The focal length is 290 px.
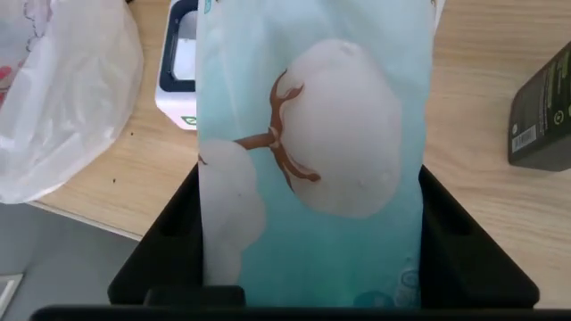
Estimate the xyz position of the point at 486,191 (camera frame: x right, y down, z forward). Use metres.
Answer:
(0.162, 0.025, 0.234)

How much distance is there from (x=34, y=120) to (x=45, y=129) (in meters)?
0.011

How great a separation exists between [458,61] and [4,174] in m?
0.423

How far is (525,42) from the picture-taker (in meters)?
0.258

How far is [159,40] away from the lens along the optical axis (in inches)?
13.80

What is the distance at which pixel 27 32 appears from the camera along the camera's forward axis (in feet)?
0.870

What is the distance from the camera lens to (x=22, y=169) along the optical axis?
0.267m

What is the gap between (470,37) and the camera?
0.268 m

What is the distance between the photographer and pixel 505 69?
10.03 inches

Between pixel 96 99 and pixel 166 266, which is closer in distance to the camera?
pixel 166 266

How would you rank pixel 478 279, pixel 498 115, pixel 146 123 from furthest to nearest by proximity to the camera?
pixel 146 123
pixel 498 115
pixel 478 279

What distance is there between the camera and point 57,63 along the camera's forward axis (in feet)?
0.868

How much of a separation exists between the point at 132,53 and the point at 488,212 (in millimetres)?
391

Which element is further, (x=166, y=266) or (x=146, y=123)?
(x=146, y=123)

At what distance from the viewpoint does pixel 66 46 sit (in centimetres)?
27.1

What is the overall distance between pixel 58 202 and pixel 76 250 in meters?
1.290

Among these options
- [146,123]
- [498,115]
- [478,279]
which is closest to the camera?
[478,279]

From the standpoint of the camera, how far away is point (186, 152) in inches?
11.87

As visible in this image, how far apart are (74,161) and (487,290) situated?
0.361 metres

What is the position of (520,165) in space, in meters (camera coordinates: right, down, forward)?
(0.186, 0.004, 0.230)

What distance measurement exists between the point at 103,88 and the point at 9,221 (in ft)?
5.783

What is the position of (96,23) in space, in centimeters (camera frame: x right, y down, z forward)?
(-19.8, -14.4, 30.2)

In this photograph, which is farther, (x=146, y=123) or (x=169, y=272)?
(x=146, y=123)
